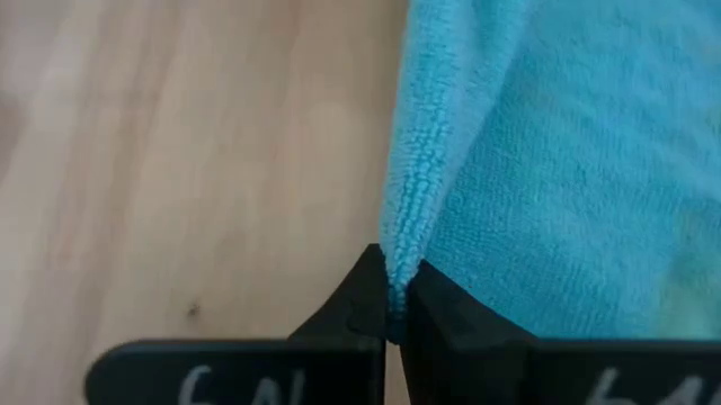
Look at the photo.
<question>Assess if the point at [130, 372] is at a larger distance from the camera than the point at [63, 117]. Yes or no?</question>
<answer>No.</answer>
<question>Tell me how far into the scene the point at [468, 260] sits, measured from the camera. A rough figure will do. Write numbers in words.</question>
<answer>One hundred twenty-two millimetres.</answer>
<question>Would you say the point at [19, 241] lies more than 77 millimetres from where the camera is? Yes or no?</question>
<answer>Yes.</answer>
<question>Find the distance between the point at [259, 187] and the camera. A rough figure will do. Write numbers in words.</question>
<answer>One hundred twenty-nine millimetres.</answer>
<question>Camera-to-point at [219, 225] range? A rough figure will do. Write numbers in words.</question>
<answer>One hundred twenty-five millimetres.</answer>
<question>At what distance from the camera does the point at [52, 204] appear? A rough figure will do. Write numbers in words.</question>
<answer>One hundred twenty-six millimetres.</answer>
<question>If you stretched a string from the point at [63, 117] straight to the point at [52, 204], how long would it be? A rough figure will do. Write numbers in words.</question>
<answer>Thirty-three millimetres.</answer>
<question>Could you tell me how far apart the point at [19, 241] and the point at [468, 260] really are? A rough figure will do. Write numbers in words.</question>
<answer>One hundred fifty-one millimetres.</answer>
